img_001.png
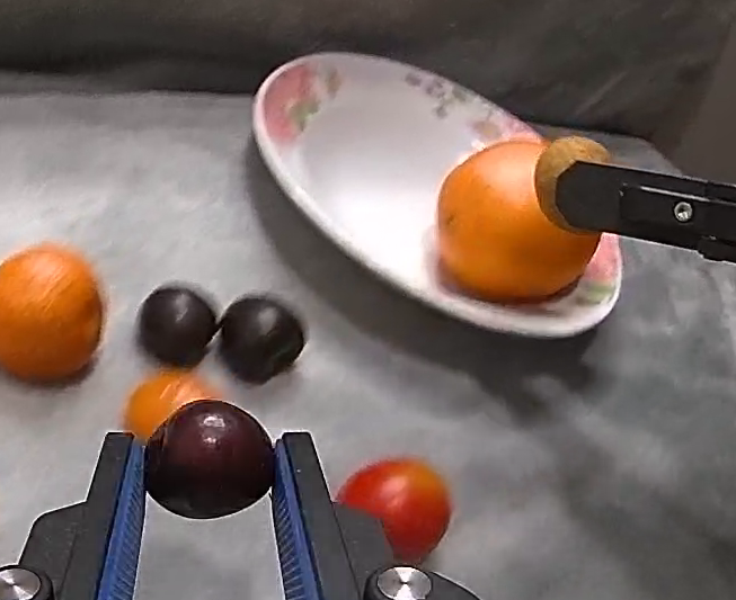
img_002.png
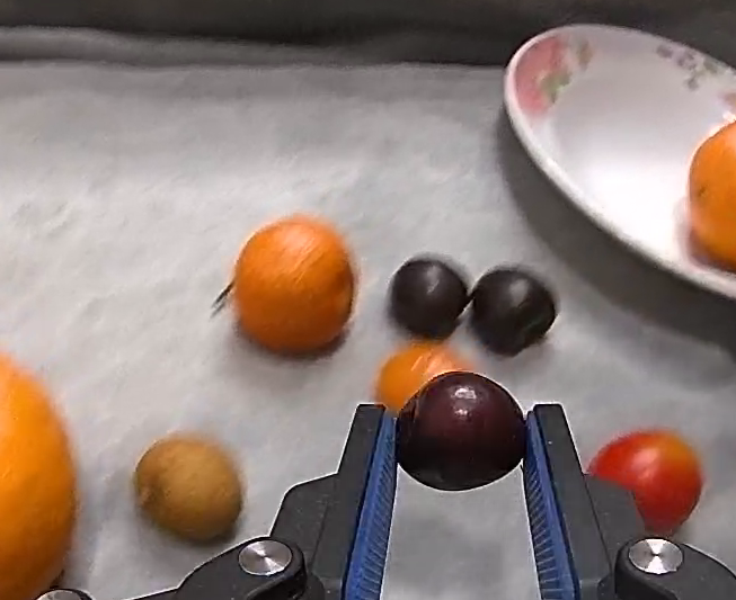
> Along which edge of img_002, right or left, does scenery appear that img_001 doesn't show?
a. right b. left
b
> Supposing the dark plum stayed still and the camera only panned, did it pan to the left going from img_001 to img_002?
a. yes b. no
a
